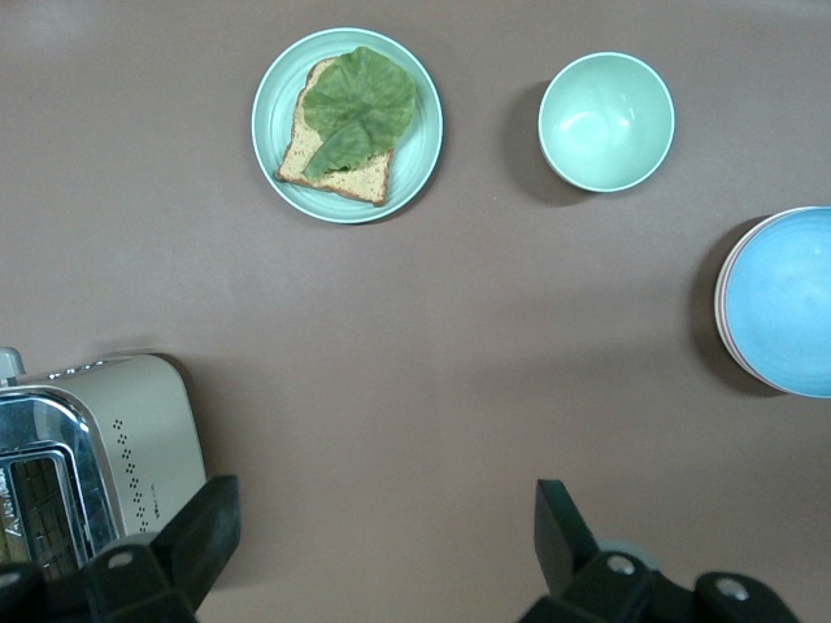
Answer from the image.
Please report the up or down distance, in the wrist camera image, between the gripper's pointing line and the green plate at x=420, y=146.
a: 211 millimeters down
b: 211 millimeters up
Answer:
b: 211 millimeters up
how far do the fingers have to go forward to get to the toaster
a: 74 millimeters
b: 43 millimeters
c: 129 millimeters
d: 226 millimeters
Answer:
d: 226 millimeters
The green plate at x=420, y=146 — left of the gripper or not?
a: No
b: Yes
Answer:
a: No
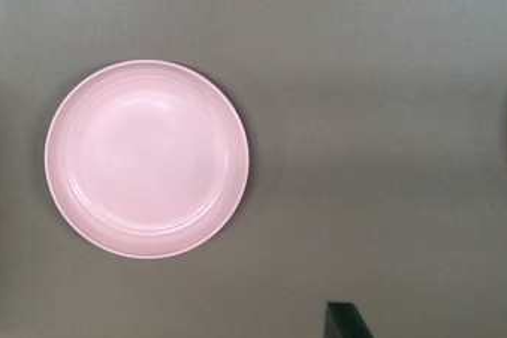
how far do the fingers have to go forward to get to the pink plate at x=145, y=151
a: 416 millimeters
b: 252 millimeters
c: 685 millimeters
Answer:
a: 416 millimeters
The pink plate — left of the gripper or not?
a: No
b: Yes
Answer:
b: Yes
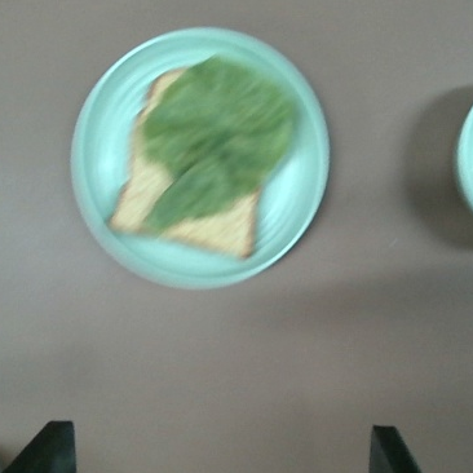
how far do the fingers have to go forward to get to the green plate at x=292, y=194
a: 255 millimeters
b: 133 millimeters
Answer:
a: 255 millimeters
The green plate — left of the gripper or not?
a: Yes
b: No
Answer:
b: No
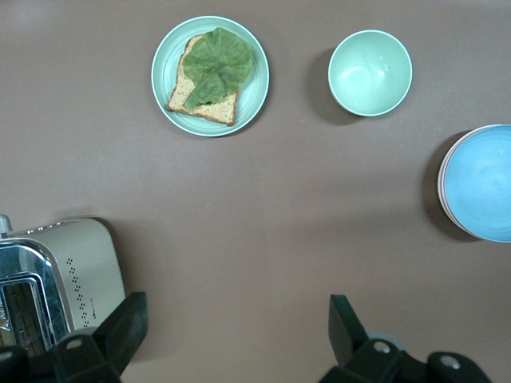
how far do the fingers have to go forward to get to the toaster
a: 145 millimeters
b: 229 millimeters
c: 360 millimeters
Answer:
b: 229 millimeters
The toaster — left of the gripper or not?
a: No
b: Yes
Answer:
b: Yes
